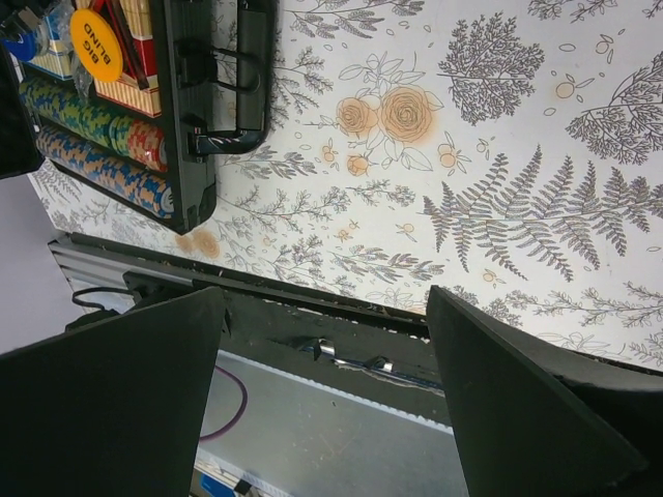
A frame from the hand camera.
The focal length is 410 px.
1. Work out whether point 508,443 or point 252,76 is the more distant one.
point 252,76
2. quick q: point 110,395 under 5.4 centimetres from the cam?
no
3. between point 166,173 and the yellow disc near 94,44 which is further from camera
point 166,173
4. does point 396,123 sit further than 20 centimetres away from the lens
yes
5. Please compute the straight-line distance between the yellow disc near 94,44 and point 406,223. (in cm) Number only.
26.9
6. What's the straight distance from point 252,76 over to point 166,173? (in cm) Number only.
12.3
